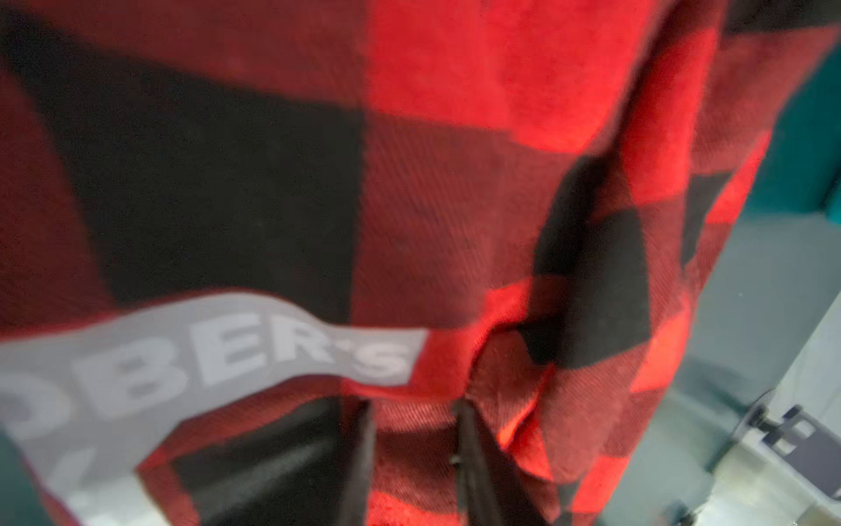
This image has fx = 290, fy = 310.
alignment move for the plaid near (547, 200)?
0.037 m to the right, then 0.064 m up.
